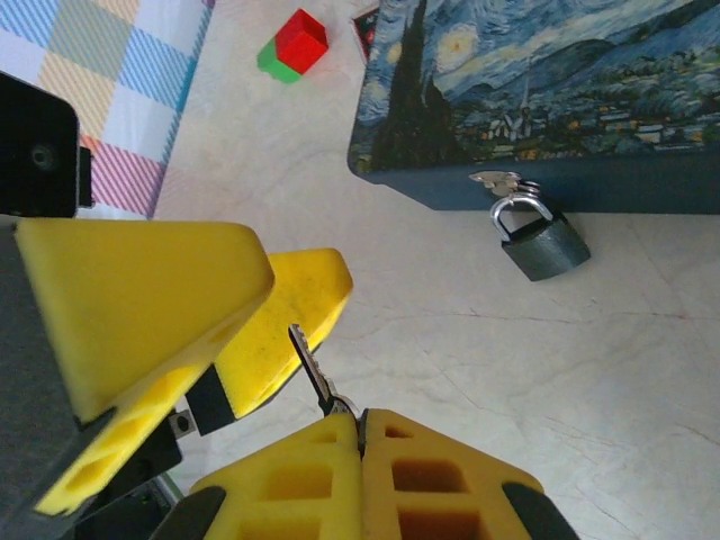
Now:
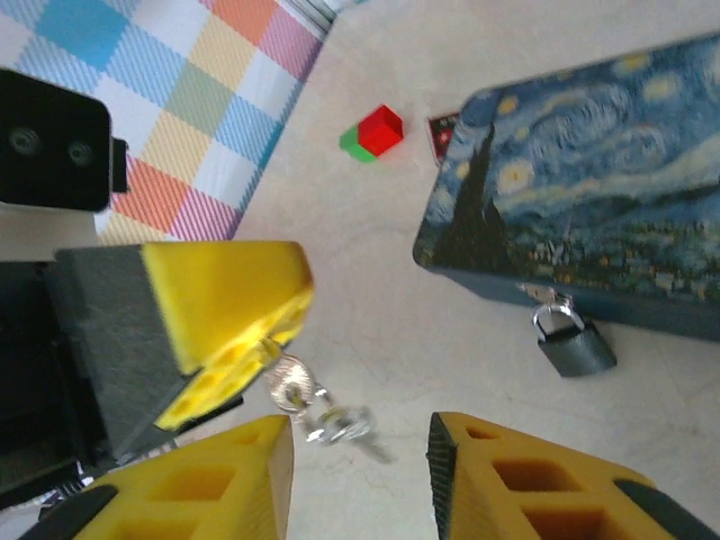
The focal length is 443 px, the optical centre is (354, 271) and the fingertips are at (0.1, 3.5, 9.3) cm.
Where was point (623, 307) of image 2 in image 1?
[597, 186]
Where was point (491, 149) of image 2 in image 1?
[424, 21]
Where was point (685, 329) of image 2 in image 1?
[670, 197]
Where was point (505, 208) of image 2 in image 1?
[449, 87]
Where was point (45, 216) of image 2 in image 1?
out of view
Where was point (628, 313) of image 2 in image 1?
[601, 194]
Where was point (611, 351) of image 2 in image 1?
[583, 242]
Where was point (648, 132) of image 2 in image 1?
out of view
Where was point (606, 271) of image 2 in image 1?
[578, 136]
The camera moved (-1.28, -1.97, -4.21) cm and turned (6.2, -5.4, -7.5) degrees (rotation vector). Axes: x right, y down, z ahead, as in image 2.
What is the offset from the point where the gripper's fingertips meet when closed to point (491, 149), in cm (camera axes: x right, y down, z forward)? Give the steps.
Match in image 1: (424, 21)
Lens distortion: small
Corrected for the turn = (424, 21) rotated by (-6.2, 5.4, 7.5) degrees = (491, 89)
Shift in y = 89 − 149 = -60 px
Pixels from centre = 89 − 271 = -182 px
Depth = (focal length × move down − pixels from centre × move ahead) ÷ shift = (443 × (-1.97) − (-182) × (-4.21)) ÷ (-60) = (-872.71 − 766.22) ÷ (-60) = -1638.93 ÷ (-60) = 27.3 cm
Right of the camera = (x − centre x) × depth ÷ focal length = (491 − 354) × 27.3 ÷ 443 = 8.4 cm
Down from the camera = (y − centre y) × depth ÷ focal length = (149 − 271) × 27.3 ÷ 443 = -7.5 cm
From the fingertips = (right, down, depth) − fingertips = (8.4, -7.5, 27.3) − (0.1, 3.5, 9.3) = (8.3, -11.0, 18.0) cm
Between the fingers? no
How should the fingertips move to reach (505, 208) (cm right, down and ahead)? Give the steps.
Match in image 1: (449, 87)
Lens distortion: small
Corrected for the turn = (449, 87) rotated by (-6.2, 5.4, 7.5) degrees = (509, 153)
Shift in y = 153 − 208 = -55 px
Pixels from centre = 153 − 271 = -118 px
Depth = (focal length × move down − pixels from centre × move ahead) ÷ shift = (443 × (-1.97) − (-118) × (-4.21)) ÷ (-55) = (-872.71 − 496.78) ÷ (-55) = -1369.49 ÷ (-55) = 24.9 cm
Right of the camera = (x − centre x) × depth ÷ focal length = (505 − 354) × 24.9 ÷ 443 = 8.5 cm
Down from the camera = (y − centre y) × depth ÷ focal length = (208 − 271) × 24.9 ÷ 443 = -3.5 cm
From the fingertips = (right, down, depth) − fingertips = (8.5, -3.5, 24.9) − (0.1, 3.5, 9.3) = (8.4, -7.0, 15.6) cm
Between the fingers? no
